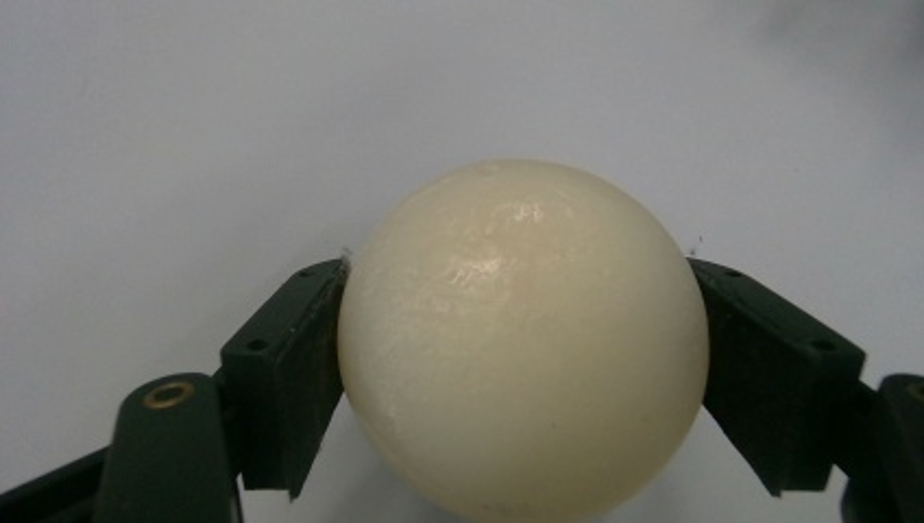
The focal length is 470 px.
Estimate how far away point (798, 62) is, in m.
0.179
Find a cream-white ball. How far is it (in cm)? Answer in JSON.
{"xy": [524, 341], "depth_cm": 7.1}
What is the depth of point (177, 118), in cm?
16.8
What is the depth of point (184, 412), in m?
0.061
